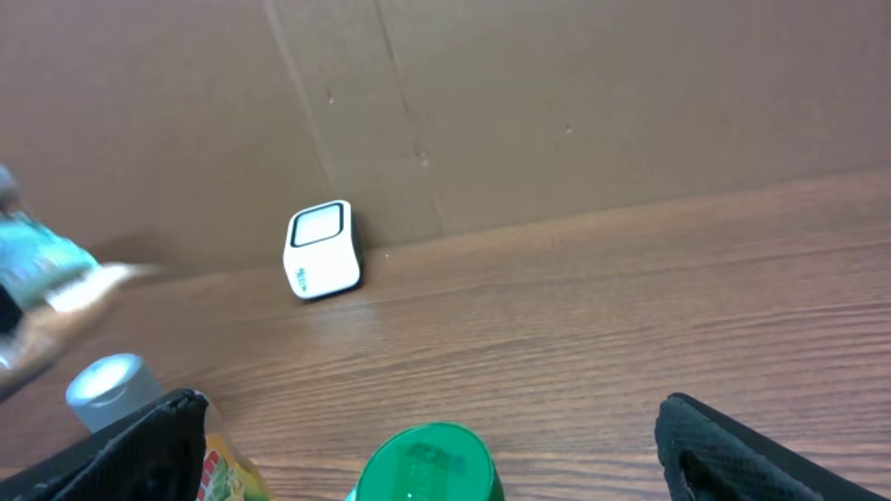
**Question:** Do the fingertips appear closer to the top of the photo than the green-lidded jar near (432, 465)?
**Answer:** yep

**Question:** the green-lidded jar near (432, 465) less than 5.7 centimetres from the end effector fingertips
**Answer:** nope

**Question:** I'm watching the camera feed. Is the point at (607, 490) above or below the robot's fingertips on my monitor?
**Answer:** below

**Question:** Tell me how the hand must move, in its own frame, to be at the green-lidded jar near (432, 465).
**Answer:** left: 0.5 centimetres, down: 10.8 centimetres, forward: 7.7 centimetres

